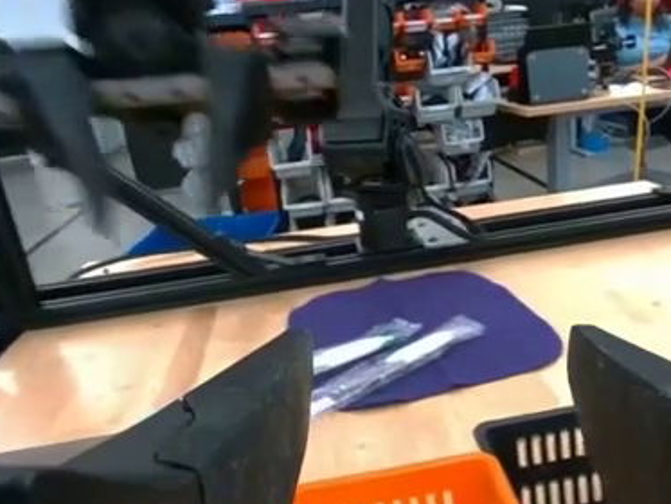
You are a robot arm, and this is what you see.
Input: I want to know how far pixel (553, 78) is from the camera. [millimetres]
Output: About 2033 mm
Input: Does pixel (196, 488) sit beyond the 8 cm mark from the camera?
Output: Nope
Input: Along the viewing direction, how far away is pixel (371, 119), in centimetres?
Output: About 52.4 cm
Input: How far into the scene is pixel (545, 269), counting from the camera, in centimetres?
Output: About 53.4 cm
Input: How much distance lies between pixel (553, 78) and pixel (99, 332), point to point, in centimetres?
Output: About 192.6 cm
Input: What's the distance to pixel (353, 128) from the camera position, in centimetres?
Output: About 52.4 cm
